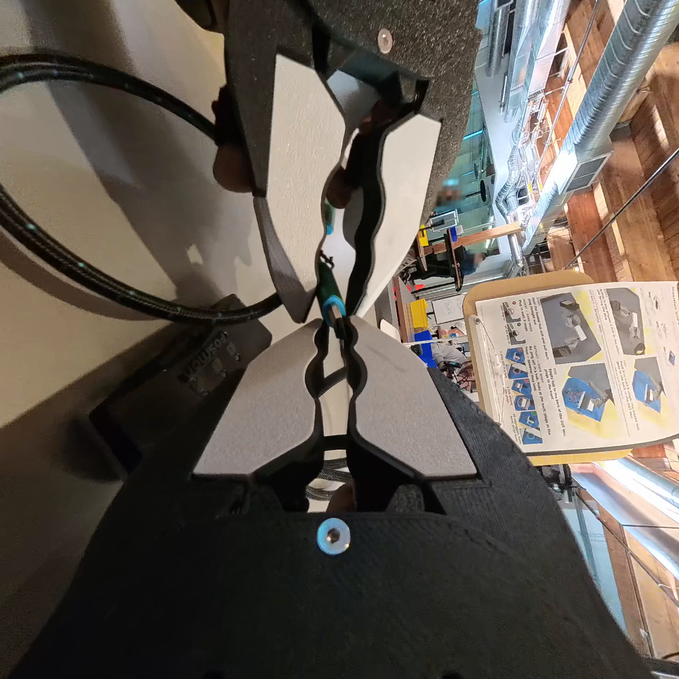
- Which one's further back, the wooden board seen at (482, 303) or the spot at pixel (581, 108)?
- the spot at pixel (581, 108)
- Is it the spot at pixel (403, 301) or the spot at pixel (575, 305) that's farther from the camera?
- the spot at pixel (403, 301)
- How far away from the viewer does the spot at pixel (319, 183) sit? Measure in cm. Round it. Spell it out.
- eleven centimetres
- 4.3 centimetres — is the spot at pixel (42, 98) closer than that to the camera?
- no
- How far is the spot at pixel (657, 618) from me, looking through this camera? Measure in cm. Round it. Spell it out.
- four hundred twenty-eight centimetres
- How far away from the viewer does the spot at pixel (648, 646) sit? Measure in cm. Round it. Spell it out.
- four hundred thirty-four centimetres
